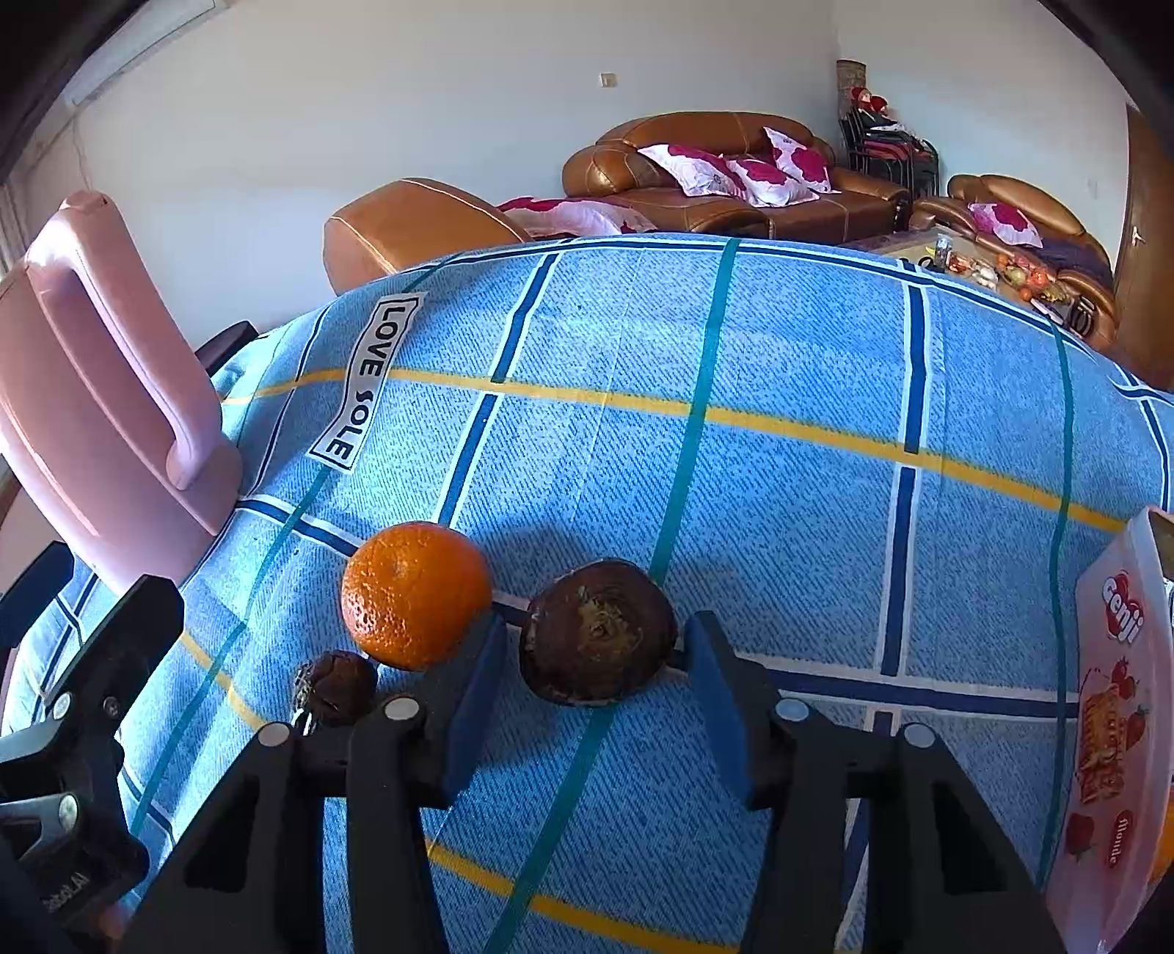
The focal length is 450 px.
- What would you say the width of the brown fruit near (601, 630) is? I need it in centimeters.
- 4.1 centimeters
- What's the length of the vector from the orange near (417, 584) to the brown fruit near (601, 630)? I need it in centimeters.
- 5.1 centimeters
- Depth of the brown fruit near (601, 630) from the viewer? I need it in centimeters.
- 10.6 centimeters
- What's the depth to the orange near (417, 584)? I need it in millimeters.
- 115 millimeters
